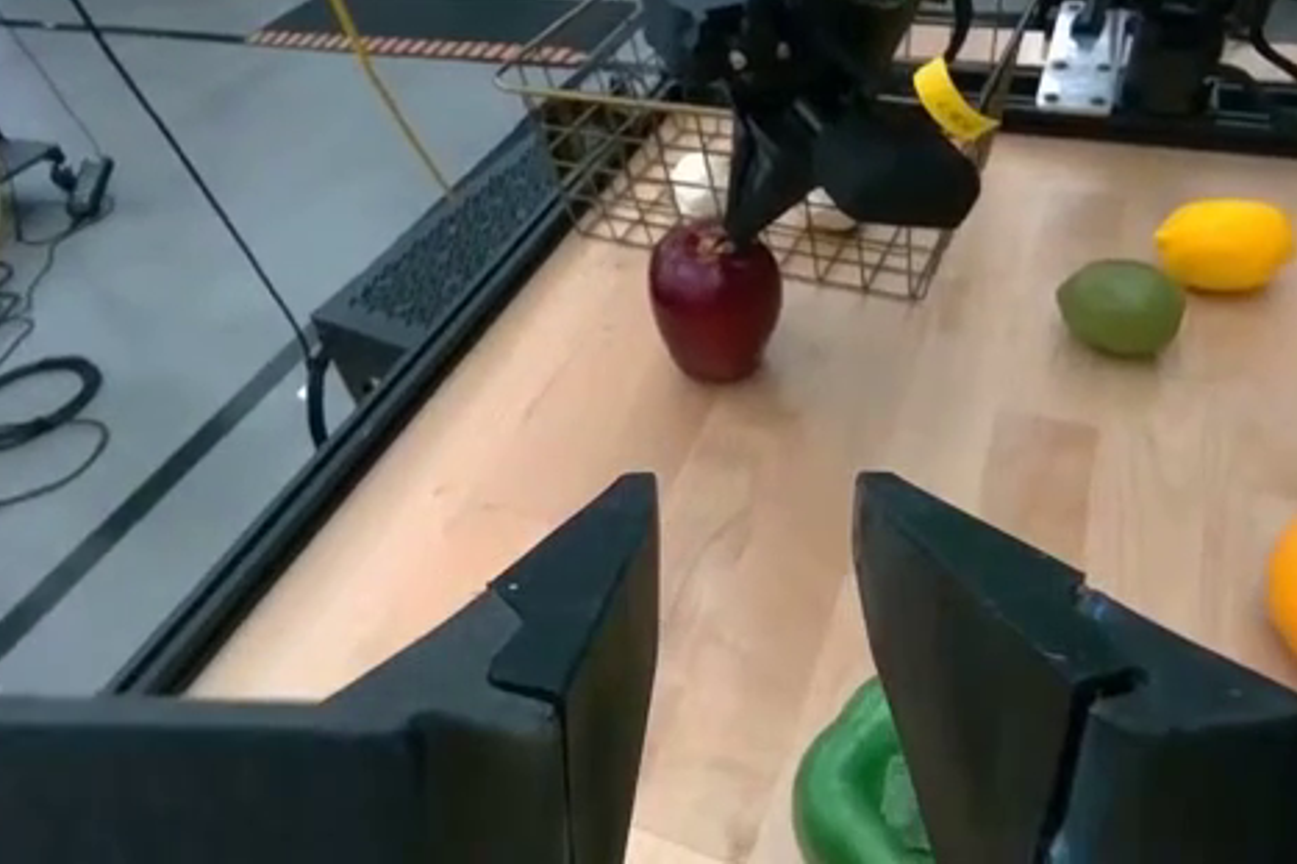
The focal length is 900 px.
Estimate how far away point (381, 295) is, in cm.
107.8
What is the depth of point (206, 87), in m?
3.108
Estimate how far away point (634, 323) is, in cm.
54.3
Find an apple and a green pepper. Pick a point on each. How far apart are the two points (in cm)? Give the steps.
Apple: pixel (715, 306), depth ≈ 45.1 cm
Green pepper: pixel (851, 782), depth ≈ 26.1 cm
Offset in the image plane ≈ 15.5 cm
Depth offset = 45.1 - 26.1 = 19.0 cm
Straight-line distance = √(offset in the image plane² + depth offset²) = √(15.5² + 19.0²) = 24.5 cm
